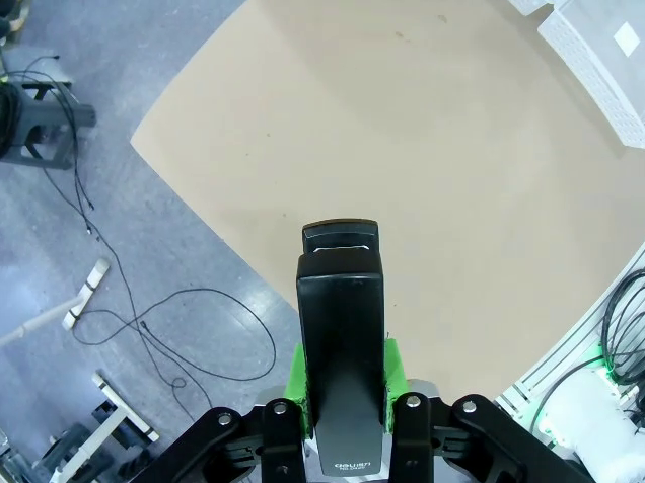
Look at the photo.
Depth to the surface at 617,297, please. Its depth is about 0.53 metres.
Depth to the surface at 158,334, please. Its depth is about 1.55 metres.
Depth to the surface at 605,150, please. Its depth is about 0.36 metres.
Depth to the surface at 271,433, please. Its depth is about 0.10 metres.
Depth to the surface at 137,278, please. Its depth is about 1.49 metres.
Depth to the surface at 76,410, please. Its depth is about 1.84 metres.
Where along the depth axis is the surface at 155,355, counting from the camera? The depth is 1.60 metres.
